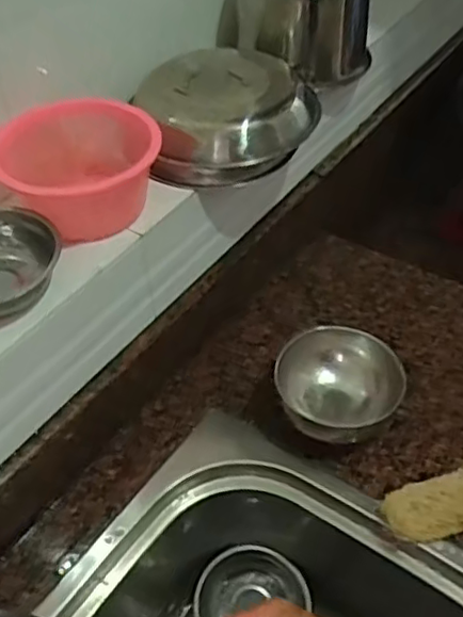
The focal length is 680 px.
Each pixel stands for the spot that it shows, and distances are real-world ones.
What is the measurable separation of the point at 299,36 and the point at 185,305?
343 millimetres

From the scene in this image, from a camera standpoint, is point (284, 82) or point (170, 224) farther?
point (284, 82)

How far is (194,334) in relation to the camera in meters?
0.754

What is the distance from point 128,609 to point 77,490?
0.659ft

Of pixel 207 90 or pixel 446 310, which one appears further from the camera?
pixel 446 310

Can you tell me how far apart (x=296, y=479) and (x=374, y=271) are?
0.306 m

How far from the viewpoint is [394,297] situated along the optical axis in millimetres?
835

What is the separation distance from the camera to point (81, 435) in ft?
2.100

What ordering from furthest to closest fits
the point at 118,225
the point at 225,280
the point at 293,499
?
the point at 225,280, the point at 293,499, the point at 118,225

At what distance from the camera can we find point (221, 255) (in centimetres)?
75.0

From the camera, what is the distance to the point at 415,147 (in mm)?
1030

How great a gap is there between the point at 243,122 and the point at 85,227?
0.637 ft

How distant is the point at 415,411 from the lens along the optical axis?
2.344ft

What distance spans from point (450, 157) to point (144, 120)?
0.592 metres

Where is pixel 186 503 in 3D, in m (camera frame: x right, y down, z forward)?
(-0.046, 0.195, 0.672)

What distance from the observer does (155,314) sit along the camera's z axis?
701 millimetres

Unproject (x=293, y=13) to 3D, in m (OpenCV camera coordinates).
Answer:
(0.069, -0.329, 0.768)

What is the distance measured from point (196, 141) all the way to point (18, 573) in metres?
0.441

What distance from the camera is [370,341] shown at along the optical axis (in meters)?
0.694

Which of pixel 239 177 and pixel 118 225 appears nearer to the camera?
pixel 118 225

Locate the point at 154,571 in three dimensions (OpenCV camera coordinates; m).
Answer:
(-0.092, 0.311, 0.793)

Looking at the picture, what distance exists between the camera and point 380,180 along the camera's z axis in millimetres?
1092

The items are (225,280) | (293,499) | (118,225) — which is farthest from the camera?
(225,280)
